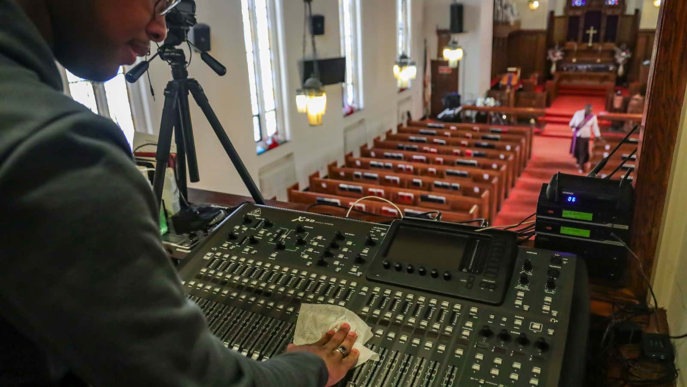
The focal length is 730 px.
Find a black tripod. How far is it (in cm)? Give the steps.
Location: (183, 124)
Edge pixels: (165, 44), (199, 180)
Size in the image = sqrt((199 - 165)^2 + (180 - 44)^2) = 140 px
Real size: about 42.0 cm
Depth = focal length * real size / size in the image = 730 * 42.0 / 140 = 219.0 cm
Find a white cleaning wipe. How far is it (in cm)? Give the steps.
Location: (332, 321)
Edge pixels: (298, 315), (378, 355)
Size in the image = sqrt((378 - 298)^2 + (355 - 315)^2) = 89 px
Real size: about 19.5 cm
Depth = focal length * real size / size in the image = 730 * 19.5 / 89 = 159.9 cm
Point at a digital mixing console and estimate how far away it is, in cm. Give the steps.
Location: (391, 292)
Edge pixels: (183, 264), (567, 322)
Size in the image = sqrt((567 - 183)^2 + (322 - 264)^2) = 388 px
Real size: about 88.2 cm
Depth = focal length * real size / size in the image = 730 * 88.2 / 388 = 165.9 cm
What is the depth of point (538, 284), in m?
1.630
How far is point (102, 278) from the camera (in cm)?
104.1
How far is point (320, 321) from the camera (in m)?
1.602
